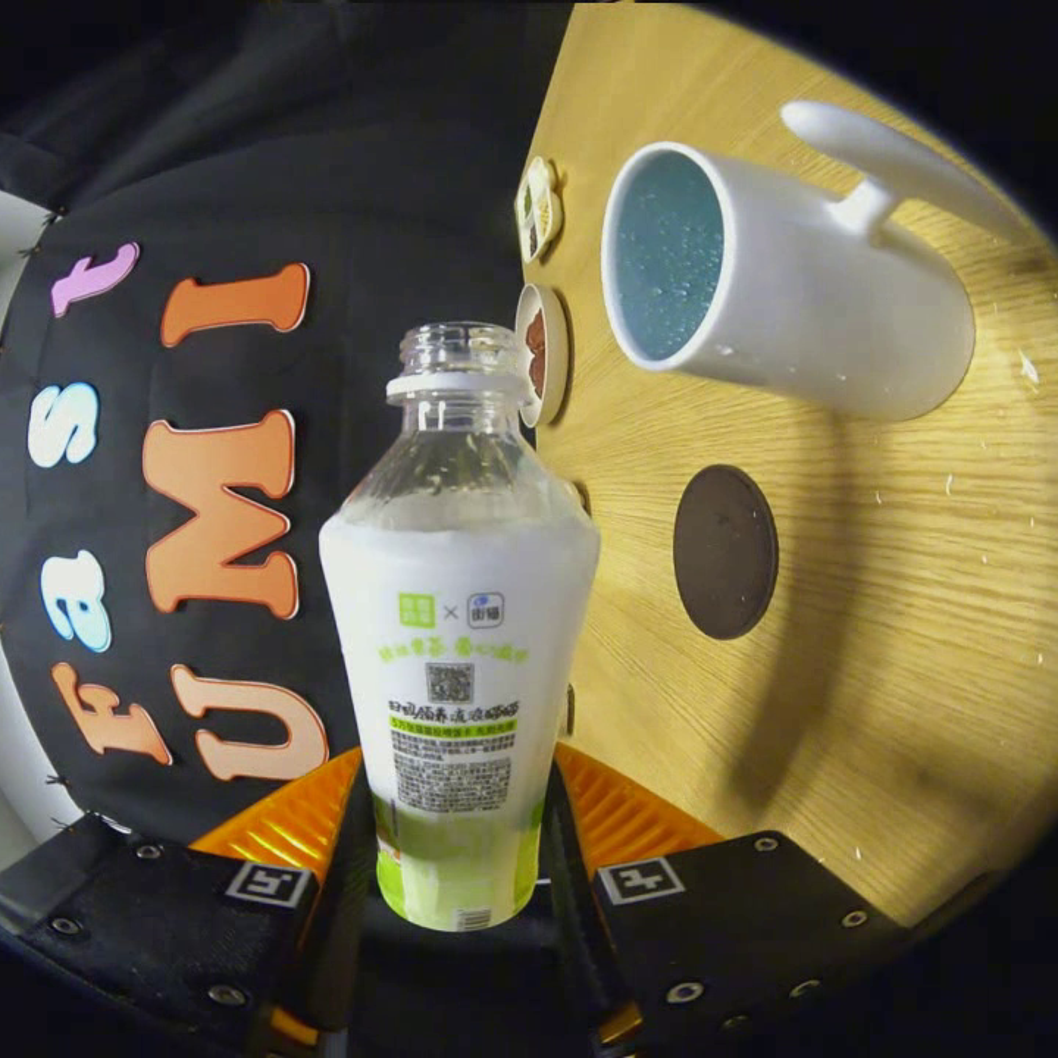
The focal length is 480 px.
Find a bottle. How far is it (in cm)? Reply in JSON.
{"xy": [456, 545], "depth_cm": 8.0}
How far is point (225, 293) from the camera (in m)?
0.669
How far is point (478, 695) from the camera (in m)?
0.089
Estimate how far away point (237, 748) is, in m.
0.774
